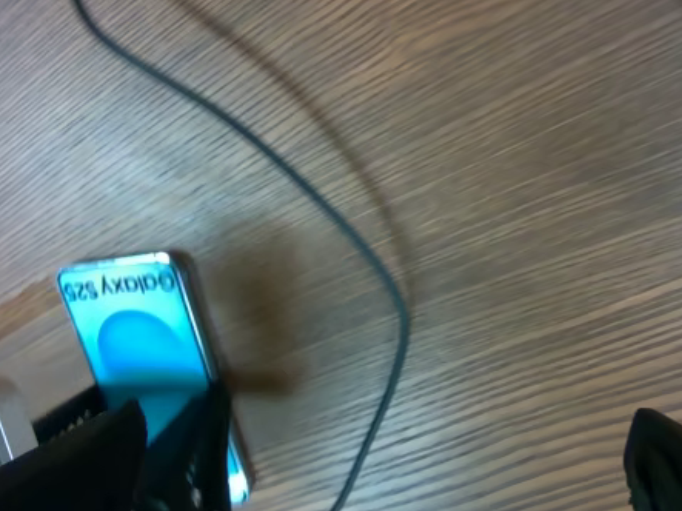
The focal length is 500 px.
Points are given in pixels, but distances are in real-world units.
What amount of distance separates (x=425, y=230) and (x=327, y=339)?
0.237 feet

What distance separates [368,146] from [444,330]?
8.6 cm

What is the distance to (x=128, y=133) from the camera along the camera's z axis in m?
0.231

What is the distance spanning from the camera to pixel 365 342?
23.2 centimetres

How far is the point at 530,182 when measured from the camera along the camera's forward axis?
188 millimetres

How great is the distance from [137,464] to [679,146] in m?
0.192

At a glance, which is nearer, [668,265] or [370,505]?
[668,265]

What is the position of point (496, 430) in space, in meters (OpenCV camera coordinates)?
(0.073, 0.082, 0.229)

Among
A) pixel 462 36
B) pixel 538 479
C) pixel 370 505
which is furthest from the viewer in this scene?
pixel 370 505

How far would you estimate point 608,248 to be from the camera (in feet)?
0.614

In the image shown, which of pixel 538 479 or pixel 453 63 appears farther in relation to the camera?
pixel 538 479

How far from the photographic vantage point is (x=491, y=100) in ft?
0.597

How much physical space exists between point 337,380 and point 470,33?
0.539 feet

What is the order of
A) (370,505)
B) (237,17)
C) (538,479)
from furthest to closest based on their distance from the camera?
(370,505)
(538,479)
(237,17)

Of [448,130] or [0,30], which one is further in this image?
[0,30]

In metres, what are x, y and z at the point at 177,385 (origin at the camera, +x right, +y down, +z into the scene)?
(-0.082, 0.066, 0.261)

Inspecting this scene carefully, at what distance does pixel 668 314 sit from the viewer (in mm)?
188

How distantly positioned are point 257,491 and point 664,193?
0.252 metres

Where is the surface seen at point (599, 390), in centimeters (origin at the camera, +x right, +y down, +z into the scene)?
(11.2, 5.9, 20.7)

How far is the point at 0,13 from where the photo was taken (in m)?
0.229

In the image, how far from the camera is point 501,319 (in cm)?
21.0

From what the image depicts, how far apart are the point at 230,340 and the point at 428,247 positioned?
0.112 m

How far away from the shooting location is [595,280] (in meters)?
0.193
